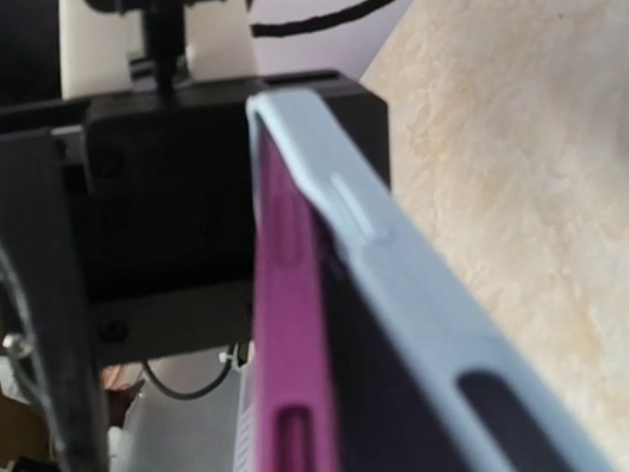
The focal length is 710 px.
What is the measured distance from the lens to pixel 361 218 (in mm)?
89

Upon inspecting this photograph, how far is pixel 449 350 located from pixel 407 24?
58.4 cm

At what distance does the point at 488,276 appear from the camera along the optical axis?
338 millimetres

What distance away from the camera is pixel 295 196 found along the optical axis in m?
0.102

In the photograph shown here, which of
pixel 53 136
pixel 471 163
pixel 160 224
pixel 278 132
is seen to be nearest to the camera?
pixel 278 132

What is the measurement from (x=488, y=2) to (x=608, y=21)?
6.22 inches

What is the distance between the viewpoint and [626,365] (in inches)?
9.22

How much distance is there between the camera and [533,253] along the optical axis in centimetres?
31.2

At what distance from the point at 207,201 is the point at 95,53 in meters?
0.047

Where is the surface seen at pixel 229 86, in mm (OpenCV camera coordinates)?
(-21, -37, 171)

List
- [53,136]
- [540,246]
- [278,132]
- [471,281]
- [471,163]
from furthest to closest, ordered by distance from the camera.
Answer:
[471,163] → [471,281] → [540,246] → [53,136] → [278,132]

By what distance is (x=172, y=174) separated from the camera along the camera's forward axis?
6.36 inches

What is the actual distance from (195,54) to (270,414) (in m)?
0.126

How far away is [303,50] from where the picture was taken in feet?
2.296

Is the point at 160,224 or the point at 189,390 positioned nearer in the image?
the point at 160,224

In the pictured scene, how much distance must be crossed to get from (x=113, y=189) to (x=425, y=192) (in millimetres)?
304

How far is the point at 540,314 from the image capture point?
0.290 meters

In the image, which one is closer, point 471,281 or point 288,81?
point 288,81

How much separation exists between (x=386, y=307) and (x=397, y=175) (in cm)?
42.2

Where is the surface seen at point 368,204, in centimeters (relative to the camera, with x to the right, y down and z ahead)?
(0.7, -0.4, 9.2)

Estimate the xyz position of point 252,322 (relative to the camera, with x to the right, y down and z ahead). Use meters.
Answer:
(-0.017, 0.023, 0.189)

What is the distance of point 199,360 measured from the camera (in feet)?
2.475

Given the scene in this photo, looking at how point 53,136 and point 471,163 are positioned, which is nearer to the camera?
point 53,136
